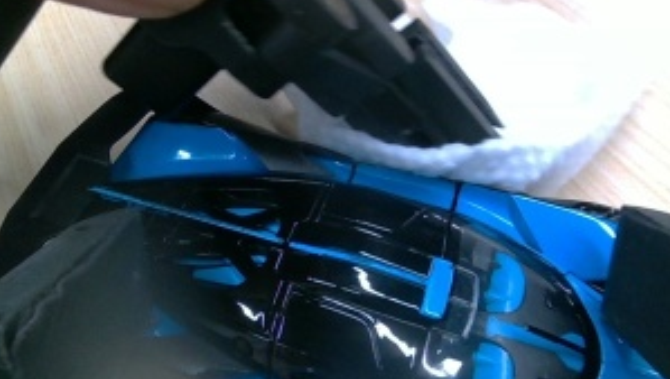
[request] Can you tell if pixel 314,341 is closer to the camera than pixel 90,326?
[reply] No
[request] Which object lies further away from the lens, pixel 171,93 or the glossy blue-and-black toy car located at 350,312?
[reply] Pixel 171,93
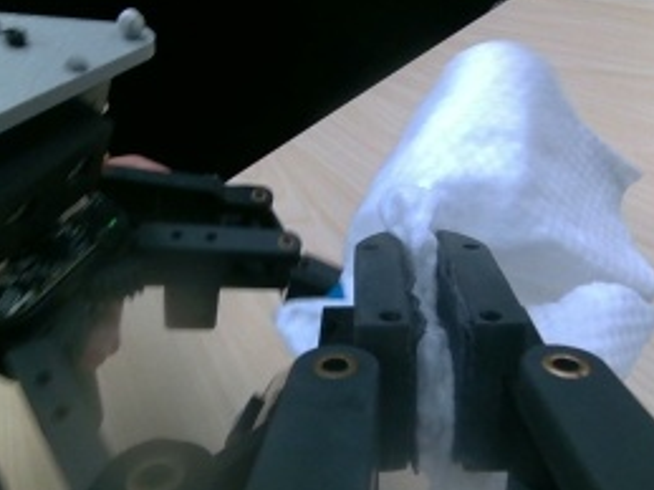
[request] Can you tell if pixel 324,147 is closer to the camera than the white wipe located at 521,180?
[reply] No
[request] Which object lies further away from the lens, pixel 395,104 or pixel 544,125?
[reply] Pixel 395,104
